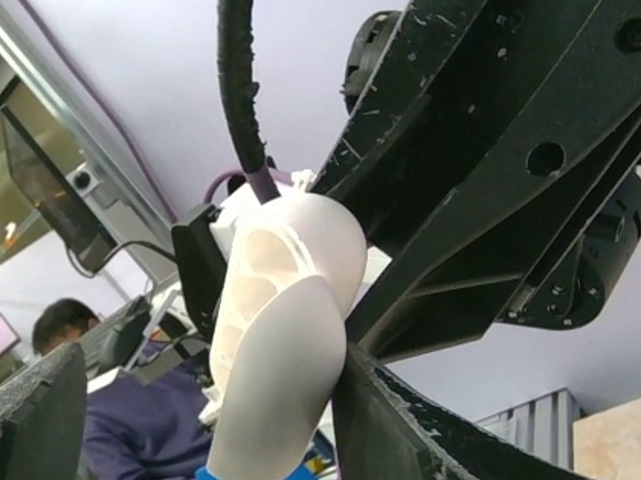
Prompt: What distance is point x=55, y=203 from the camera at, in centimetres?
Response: Close to 80.4 cm.

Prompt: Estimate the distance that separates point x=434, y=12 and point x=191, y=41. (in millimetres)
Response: About 651 mm, straight-line.

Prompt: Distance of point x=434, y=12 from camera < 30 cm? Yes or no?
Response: Yes.

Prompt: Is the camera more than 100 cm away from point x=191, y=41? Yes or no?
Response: No.

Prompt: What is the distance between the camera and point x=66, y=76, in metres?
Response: 0.844 m or so.

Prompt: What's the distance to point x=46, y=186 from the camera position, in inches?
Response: The depth is 30.8 in.

